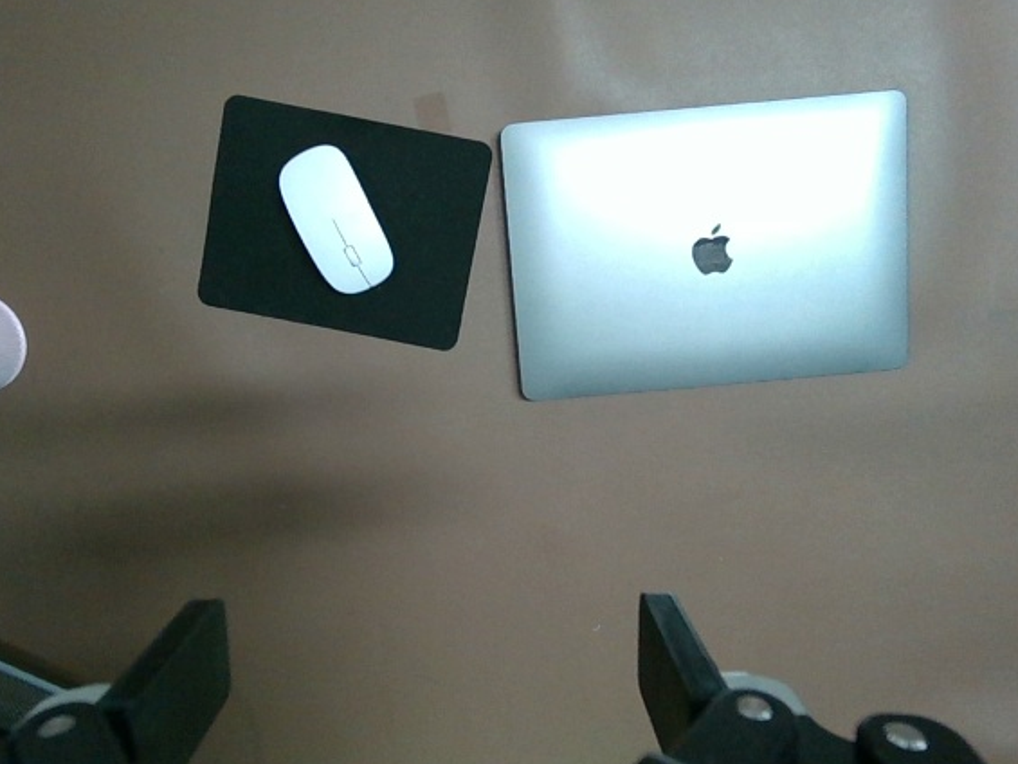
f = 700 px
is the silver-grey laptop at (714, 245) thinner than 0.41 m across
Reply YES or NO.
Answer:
YES
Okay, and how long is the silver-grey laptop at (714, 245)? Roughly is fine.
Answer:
0.30 m
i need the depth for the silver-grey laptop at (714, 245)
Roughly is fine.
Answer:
0.53 m
